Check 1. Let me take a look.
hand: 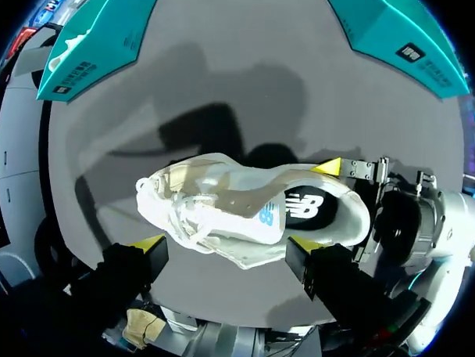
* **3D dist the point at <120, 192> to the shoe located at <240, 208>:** 278 millimeters.
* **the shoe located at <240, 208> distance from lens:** 132 millimeters.
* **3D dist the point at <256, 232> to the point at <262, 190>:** 41 millimeters.
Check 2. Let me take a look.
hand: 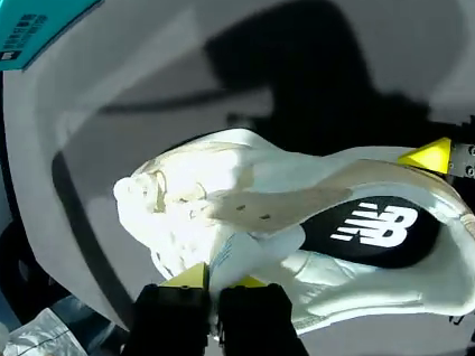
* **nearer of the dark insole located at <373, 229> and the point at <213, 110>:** The dark insole located at <373, 229>.
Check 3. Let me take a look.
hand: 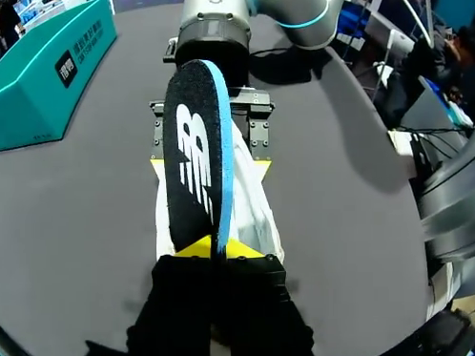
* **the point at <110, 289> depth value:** 172 millimeters.
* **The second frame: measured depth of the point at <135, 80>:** 225 millimeters.
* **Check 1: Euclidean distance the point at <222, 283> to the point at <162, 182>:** 223 millimeters.
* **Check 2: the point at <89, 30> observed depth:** 235 millimeters.
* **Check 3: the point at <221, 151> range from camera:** 87 millimeters.
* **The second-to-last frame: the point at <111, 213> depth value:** 297 millimeters.
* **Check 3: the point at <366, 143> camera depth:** 297 millimeters.
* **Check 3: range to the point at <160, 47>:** 358 millimeters.
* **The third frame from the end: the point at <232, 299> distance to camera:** 277 millimeters.
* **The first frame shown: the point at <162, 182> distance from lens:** 182 millimeters.
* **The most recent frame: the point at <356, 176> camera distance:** 266 millimeters.
